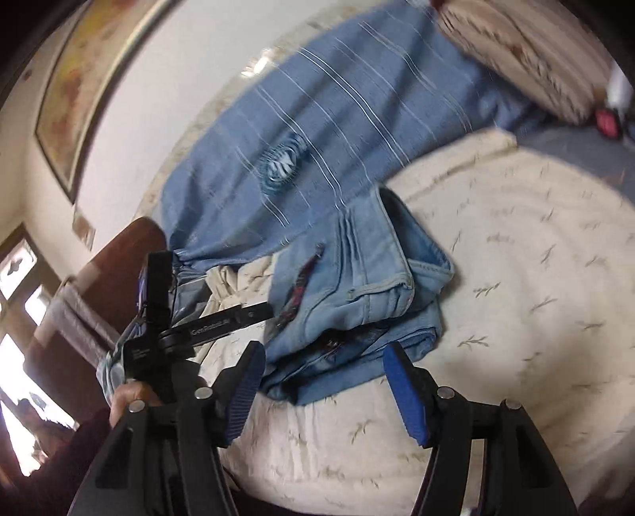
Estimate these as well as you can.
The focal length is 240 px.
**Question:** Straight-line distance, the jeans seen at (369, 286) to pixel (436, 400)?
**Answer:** 12.8 centimetres

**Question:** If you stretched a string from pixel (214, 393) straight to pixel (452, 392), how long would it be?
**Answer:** 8.7 centimetres

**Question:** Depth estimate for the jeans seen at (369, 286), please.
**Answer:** 19.4 centimetres

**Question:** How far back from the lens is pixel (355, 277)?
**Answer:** 23.1 centimetres

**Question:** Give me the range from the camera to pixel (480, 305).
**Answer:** 17.4 centimetres

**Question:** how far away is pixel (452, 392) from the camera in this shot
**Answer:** 7.4 centimetres

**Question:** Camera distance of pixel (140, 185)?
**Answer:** 95.3 centimetres

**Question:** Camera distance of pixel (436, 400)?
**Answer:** 7.2 centimetres

